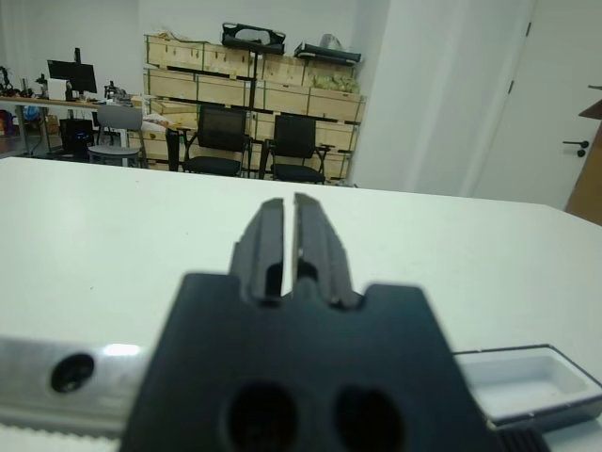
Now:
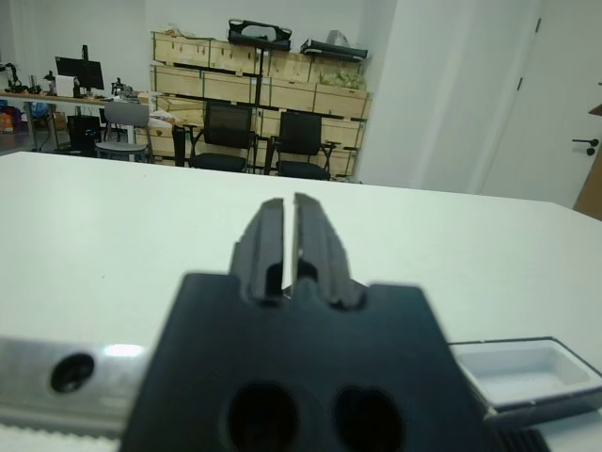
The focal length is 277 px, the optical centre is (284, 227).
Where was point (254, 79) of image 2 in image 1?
[248, 82]
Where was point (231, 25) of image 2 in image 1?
[225, 29]
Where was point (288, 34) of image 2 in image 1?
[282, 38]
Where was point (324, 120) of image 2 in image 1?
[318, 123]
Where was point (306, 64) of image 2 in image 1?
[300, 68]
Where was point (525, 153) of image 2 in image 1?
[516, 155]
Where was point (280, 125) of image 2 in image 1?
[275, 128]
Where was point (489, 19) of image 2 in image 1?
[480, 23]
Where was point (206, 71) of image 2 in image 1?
[200, 74]
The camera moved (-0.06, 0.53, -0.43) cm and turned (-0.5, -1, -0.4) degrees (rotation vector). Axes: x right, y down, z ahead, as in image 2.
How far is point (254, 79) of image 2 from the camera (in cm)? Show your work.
Match in image 1: (248, 82)
Lens distortion: small
Corrected for the turn = (248, 82) rotated by (0.5, 1, 0.4) degrees = (254, 79)
Shift in x = 254 − 254 = 0 px, too small to triangulate
Estimated depth ≈ 276.3 cm
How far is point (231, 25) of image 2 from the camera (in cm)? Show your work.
Match in image 1: (225, 29)
Lens distortion: small
Corrected for the turn = (225, 29) rotated by (0.5, 1, 0.4) degrees = (231, 26)
Shift in y = 26 − 25 = 1 px, too small to triangulate
Estimated depth ≈ 258.3 cm
